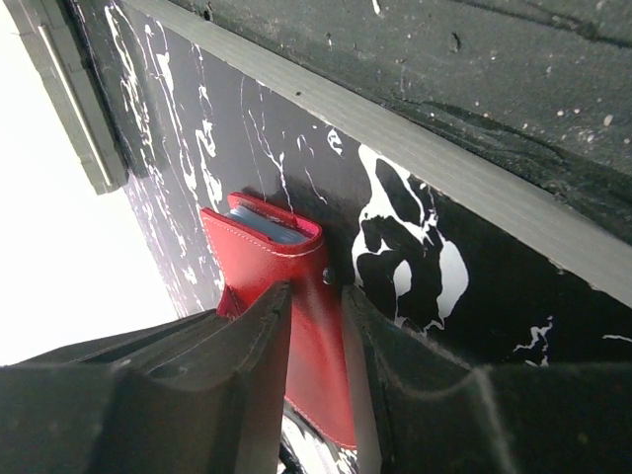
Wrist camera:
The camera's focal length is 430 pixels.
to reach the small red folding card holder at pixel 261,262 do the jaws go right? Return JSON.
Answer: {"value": false}
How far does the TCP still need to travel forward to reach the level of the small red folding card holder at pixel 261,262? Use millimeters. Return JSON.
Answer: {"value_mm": 12}
